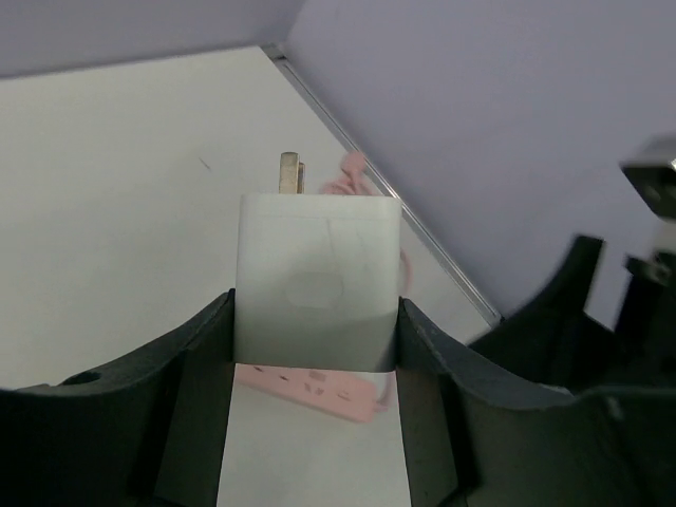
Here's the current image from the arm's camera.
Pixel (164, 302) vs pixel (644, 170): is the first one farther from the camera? yes
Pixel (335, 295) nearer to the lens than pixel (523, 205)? yes
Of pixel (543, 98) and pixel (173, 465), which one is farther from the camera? pixel (543, 98)
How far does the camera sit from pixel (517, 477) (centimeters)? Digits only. 5.4
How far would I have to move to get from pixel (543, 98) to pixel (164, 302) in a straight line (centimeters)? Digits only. 54.2
